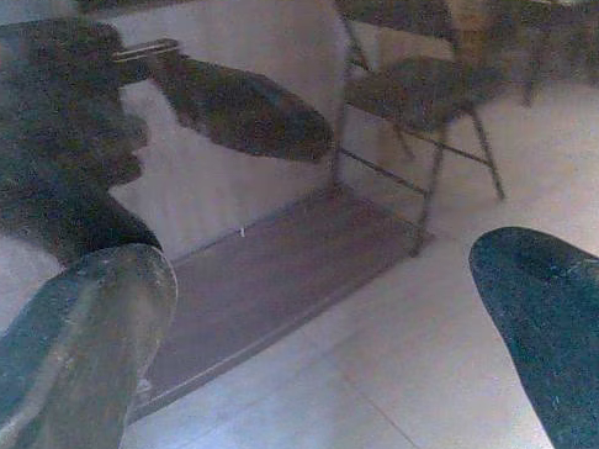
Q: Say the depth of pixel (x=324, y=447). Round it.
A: 34 inches, roughly.
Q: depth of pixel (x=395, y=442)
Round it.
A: It's 36 inches away.
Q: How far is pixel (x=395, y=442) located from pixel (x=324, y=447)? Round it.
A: That's roughly 5 inches.
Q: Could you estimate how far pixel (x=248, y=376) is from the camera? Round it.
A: Its depth is about 33 inches.
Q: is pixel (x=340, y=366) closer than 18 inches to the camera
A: no
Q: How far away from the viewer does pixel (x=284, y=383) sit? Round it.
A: Roughly 33 inches from the viewpoint.
